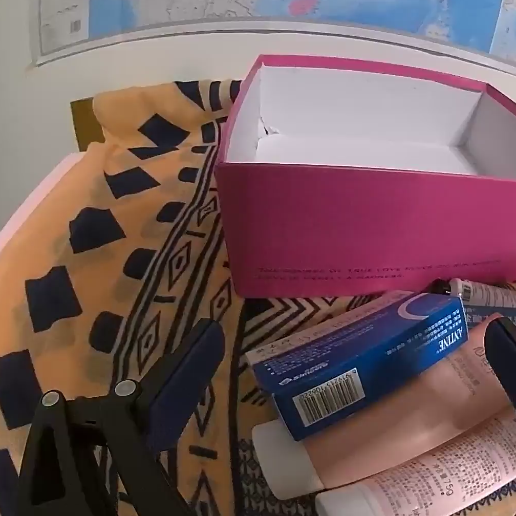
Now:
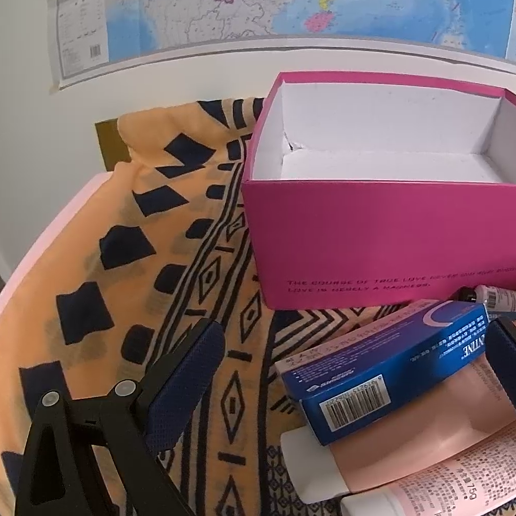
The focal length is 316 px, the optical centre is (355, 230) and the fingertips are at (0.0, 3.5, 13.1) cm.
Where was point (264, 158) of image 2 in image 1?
[239, 141]
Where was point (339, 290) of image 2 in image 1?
[311, 279]
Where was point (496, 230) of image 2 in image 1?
[472, 221]
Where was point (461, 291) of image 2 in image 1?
[435, 283]
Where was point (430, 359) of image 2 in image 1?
[405, 352]
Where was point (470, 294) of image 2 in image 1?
[444, 286]
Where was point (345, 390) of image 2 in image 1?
[319, 384]
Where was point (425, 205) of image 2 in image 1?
[401, 192]
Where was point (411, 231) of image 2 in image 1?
[386, 218]
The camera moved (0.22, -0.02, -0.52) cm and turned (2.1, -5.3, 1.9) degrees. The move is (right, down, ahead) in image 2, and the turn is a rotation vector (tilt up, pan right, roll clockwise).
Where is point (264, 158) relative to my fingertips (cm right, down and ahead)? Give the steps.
In image 1: (239, 141)
Lens distortion: too large to triangulate
Depth ≈ 21.8 cm
Right of the camera ≈ -6.6 cm
Down from the camera ≈ -5.2 cm
From the fingertips = (right, down, depth) - fingertips = (-6.6, -5.2, 21.8) - (0.0, 3.5, 13.1) = (-6.6, -8.7, 8.7) cm
If I closed now, would that point be between the fingertips? no
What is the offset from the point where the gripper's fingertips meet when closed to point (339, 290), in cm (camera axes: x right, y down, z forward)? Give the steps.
In image 1: (311, 279)
Lens distortion: small
Corrected for the turn = (311, 279) rotated by (-2.1, 5.3, -1.9) degrees = (342, 291)
Shift in x = 342 - 339 = 3 px, too small to triangulate
Depth ≈ 20.6 cm
Right of the camera = (x - centre x) · depth / focal length = (339 - 355) · 20.6 / 316 = -1.0 cm
Down from the camera = (y - centre y) · depth / focal length = (290 - 230) · 20.6 / 316 = 3.9 cm
From the fingertips = (right, down, depth) - fingertips = (-1.0, 3.9, 20.6) - (0.0, 3.5, 13.1) = (-1.0, 0.4, 7.5) cm
If I closed now, would that point be between the fingertips? no
